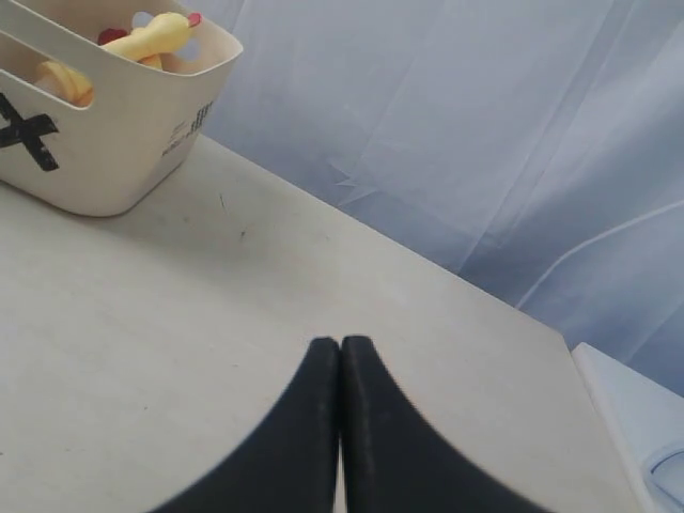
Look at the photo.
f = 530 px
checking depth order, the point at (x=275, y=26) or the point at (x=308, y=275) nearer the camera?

The point at (x=308, y=275).

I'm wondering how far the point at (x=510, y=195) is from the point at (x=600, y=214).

0.133 m.

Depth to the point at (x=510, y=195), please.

0.798 m.

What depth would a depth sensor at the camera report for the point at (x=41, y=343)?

0.319 m.

